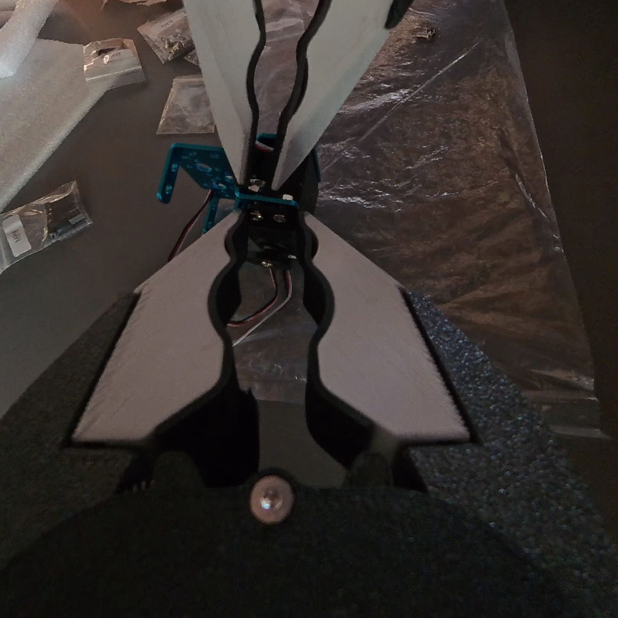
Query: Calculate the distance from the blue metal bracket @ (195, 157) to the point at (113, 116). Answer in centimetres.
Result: 14.6 cm
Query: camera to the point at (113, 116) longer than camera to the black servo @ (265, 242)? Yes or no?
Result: yes
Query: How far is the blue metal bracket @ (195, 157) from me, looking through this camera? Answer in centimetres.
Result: 15.0 cm
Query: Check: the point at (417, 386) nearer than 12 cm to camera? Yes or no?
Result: yes
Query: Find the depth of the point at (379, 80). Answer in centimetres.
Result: 23.1 cm
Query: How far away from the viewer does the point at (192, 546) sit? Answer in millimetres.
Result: 51 mm
